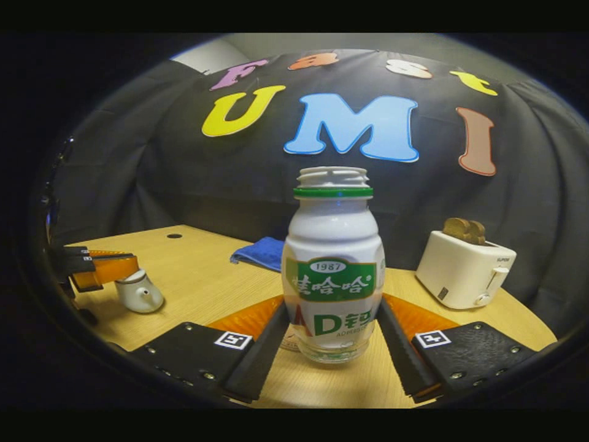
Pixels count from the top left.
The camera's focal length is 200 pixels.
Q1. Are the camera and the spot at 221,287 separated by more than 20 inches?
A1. no

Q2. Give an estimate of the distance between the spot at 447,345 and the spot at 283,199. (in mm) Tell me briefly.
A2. As the crow flies, the spot at 447,345 to the spot at 283,199 is 539 millimetres.

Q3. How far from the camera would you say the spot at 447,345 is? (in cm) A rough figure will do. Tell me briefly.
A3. In this image, the depth of the spot at 447,345 is roughly 5 centimetres.

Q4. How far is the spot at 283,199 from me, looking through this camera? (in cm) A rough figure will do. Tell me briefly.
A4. The distance between the lens and the spot at 283,199 is 56 centimetres.

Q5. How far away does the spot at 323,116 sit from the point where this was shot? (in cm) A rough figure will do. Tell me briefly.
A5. Relative to the camera, the spot at 323,116 sits at a depth of 50 centimetres.

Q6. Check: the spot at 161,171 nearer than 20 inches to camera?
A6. no

